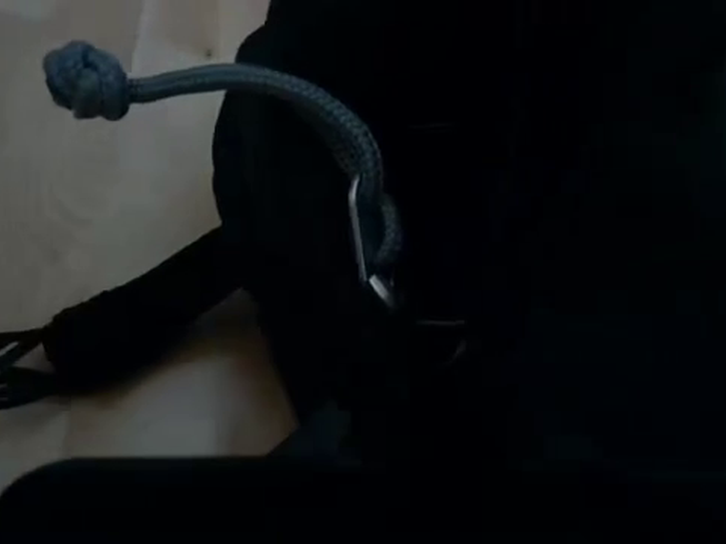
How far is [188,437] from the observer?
0.156m

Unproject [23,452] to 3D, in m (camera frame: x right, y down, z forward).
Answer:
(-0.099, 0.053, 0.142)

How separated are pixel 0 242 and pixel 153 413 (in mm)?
89

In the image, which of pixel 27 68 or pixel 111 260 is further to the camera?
pixel 27 68

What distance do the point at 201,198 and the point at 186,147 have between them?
3.4 cm

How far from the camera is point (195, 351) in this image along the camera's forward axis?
0.569ft

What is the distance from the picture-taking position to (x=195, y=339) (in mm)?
176

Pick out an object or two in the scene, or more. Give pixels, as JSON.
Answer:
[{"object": "metal slider", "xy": [360, 244]}]

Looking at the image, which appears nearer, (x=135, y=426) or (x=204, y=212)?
(x=135, y=426)

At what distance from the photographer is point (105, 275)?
0.182 metres

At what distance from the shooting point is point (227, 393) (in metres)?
0.167

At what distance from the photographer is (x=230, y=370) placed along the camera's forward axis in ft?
0.564

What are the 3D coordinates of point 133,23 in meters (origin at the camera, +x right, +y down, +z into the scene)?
(-0.131, -0.142, 0.280)

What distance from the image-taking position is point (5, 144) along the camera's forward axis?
20.6 cm

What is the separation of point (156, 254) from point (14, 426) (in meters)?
0.075

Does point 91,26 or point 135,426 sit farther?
point 91,26

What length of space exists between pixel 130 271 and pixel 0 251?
4.5 cm

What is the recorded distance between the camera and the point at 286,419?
0.543 ft
